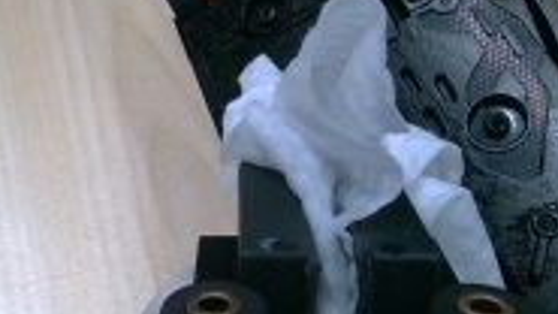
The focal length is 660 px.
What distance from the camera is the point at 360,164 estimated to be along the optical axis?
0.090 m

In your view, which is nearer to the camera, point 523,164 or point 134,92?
point 523,164

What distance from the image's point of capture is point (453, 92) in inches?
3.99

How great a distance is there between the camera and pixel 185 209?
5.82 inches

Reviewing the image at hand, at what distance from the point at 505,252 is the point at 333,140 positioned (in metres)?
0.028

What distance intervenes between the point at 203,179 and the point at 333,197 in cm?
6.7

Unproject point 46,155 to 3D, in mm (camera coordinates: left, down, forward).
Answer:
(56, 0, 154)

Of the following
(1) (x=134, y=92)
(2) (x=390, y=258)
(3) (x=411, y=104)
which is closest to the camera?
(2) (x=390, y=258)

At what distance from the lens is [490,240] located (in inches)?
3.64

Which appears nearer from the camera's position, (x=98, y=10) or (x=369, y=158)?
(x=369, y=158)

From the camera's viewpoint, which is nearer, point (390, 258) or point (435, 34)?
point (390, 258)

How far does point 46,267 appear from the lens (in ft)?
0.454

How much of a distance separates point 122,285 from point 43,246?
20 mm

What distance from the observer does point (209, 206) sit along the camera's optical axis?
0.149 meters

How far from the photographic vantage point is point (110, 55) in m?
0.173

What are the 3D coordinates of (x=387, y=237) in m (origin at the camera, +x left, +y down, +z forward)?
(-0.013, 0.010, 0.079)

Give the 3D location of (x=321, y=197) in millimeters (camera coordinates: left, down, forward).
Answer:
(-6, 5, 89)

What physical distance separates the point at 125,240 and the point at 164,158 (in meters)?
0.023

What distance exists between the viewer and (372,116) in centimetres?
9.2

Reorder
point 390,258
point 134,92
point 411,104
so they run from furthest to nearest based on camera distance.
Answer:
point 134,92 > point 411,104 > point 390,258

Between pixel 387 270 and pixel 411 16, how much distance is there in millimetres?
51

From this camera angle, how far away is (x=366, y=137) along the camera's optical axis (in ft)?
0.299
